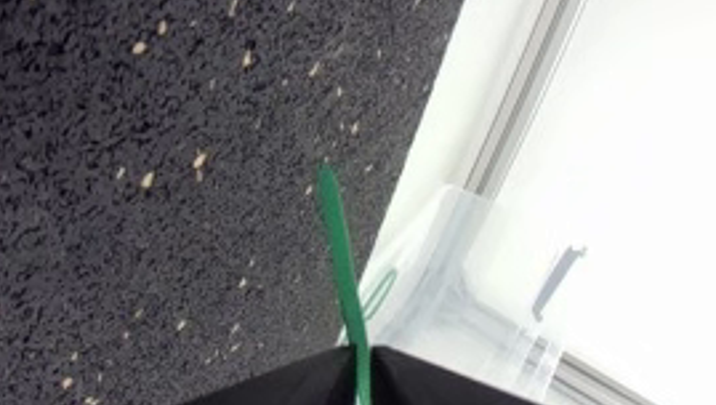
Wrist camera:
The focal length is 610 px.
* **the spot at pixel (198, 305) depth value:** 22.8 cm
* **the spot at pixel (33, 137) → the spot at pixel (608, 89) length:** 67.7 cm
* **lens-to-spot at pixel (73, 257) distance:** 14.5 cm
